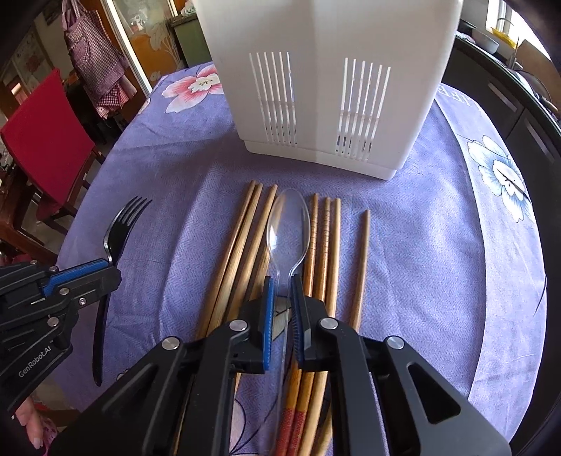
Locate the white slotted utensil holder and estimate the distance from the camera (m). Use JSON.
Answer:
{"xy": [325, 81], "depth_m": 0.095}

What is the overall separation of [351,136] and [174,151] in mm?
176

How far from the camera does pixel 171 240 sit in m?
0.154

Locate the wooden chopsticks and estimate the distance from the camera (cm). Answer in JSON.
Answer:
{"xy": [243, 237], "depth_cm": 14.5}

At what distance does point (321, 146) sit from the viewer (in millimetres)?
147

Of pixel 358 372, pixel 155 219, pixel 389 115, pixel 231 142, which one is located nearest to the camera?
pixel 358 372

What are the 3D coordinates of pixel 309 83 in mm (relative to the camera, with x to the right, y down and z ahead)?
(18, -83, 101)

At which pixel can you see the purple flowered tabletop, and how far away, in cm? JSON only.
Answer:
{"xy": [437, 228], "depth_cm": 13.4}

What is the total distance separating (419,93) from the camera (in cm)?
7.7

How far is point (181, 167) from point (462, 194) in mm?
268

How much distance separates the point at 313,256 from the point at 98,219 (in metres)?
0.227

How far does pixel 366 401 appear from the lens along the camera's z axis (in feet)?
0.132

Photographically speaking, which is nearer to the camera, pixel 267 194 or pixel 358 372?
pixel 358 372

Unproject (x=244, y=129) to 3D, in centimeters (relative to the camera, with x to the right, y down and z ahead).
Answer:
(-2.7, -8.0, 15.6)

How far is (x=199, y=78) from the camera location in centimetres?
28.2

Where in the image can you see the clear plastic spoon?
[288,225]

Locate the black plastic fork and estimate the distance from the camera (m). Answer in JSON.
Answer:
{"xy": [123, 225], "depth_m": 0.124}

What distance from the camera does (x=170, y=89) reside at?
28.4cm

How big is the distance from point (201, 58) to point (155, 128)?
1449 millimetres

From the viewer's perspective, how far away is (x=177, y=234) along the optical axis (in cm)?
15.5

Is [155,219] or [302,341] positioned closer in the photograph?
[302,341]

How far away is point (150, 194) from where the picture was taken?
7.01 inches
